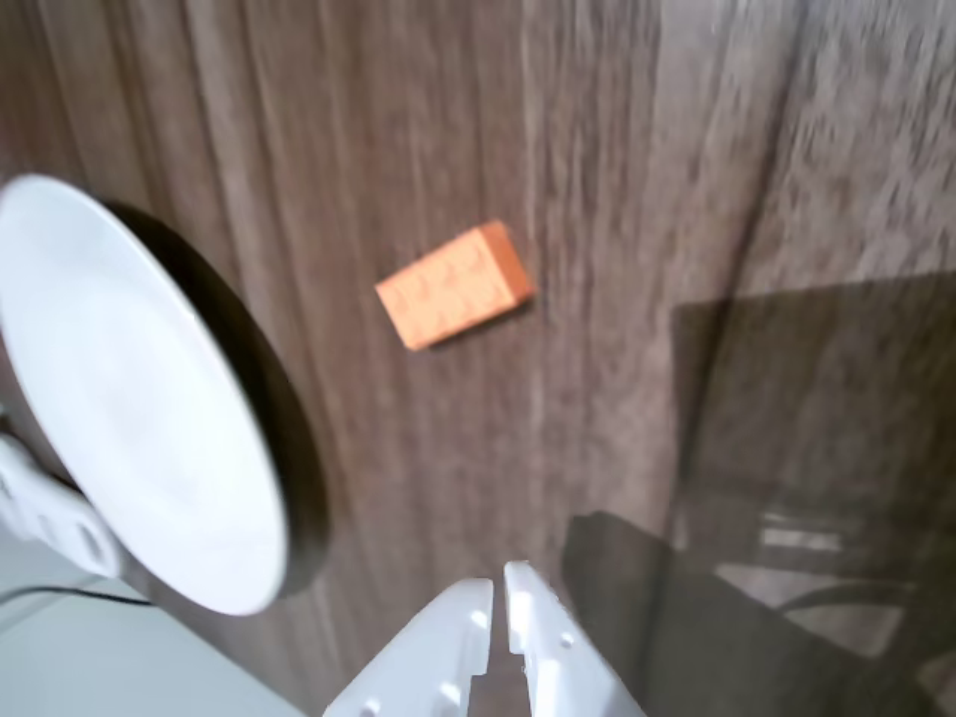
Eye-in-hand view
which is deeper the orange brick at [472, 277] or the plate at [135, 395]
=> the plate
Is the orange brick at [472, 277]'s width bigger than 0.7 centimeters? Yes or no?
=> Yes.
